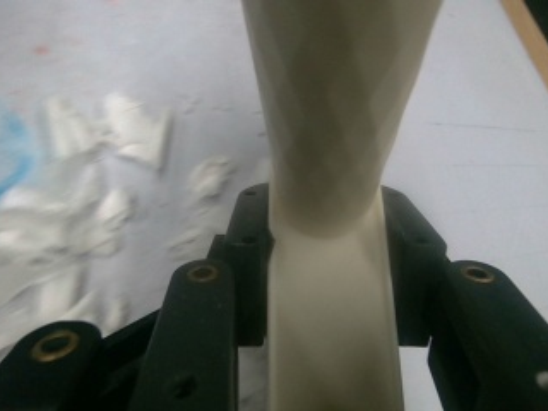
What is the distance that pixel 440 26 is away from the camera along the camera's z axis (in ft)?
0.940

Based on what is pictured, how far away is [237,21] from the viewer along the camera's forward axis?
0.668ft

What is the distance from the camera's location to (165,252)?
13.9 cm

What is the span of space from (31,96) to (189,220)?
77mm

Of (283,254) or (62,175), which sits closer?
(283,254)

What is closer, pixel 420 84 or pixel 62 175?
pixel 62 175

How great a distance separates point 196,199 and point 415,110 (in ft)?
0.507

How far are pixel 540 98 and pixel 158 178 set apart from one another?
317mm

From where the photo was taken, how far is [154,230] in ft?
0.462

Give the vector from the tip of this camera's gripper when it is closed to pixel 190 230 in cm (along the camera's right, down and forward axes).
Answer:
(-4.5, 0.3, 3.4)

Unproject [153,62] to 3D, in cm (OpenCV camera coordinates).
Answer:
(-5.5, -6.6, 17.3)

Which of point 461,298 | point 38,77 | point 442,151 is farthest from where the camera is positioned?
point 442,151

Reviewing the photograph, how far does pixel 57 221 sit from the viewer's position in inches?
5.01

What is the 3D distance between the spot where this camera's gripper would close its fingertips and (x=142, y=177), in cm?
7.5

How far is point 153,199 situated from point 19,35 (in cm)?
8.8

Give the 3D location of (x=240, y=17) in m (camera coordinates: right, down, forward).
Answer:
(-0.018, -0.104, 0.206)

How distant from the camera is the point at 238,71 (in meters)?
0.190

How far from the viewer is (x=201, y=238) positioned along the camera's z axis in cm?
14.6

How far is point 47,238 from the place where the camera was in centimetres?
12.4

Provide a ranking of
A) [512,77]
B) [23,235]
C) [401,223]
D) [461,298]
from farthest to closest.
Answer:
1. [512,77]
2. [23,235]
3. [401,223]
4. [461,298]

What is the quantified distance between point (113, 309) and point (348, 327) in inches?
3.32

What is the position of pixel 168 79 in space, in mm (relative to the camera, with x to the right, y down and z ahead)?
(-48, -58, 172)

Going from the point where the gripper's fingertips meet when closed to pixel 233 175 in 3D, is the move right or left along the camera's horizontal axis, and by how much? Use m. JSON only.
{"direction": "left", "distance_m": 0.031}

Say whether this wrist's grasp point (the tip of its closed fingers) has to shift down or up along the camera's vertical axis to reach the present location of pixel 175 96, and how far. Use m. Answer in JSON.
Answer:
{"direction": "up", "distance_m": 0.056}

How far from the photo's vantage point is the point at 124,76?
0.539 ft

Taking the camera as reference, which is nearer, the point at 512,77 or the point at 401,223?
the point at 401,223
